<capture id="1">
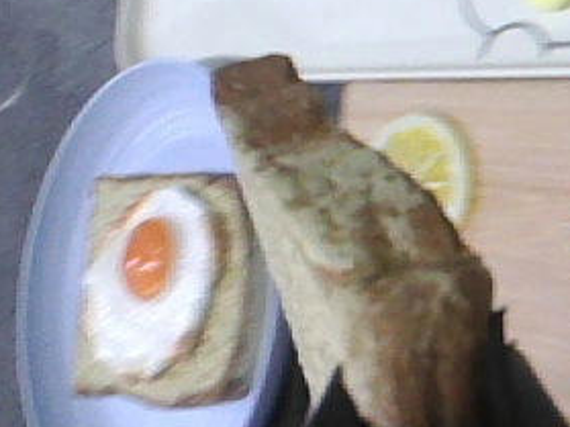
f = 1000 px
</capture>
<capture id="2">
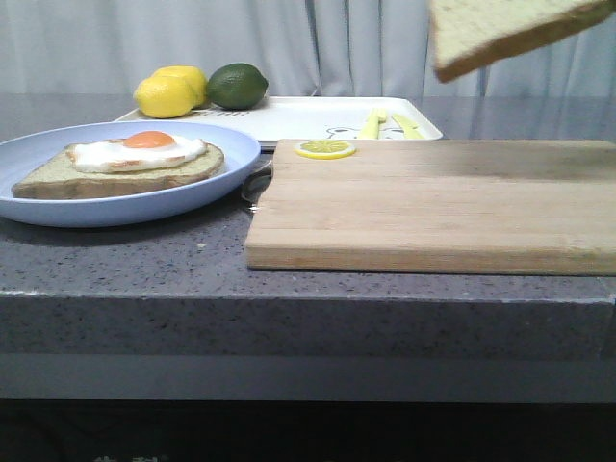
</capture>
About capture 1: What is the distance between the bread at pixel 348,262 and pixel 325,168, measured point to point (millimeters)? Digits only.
21

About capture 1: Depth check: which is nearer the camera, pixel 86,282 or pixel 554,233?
pixel 554,233

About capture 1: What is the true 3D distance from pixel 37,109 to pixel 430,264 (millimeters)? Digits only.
569

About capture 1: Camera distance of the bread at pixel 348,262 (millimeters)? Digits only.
108

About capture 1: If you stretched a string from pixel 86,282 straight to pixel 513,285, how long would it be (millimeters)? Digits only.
243

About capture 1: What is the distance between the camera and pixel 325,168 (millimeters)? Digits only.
126

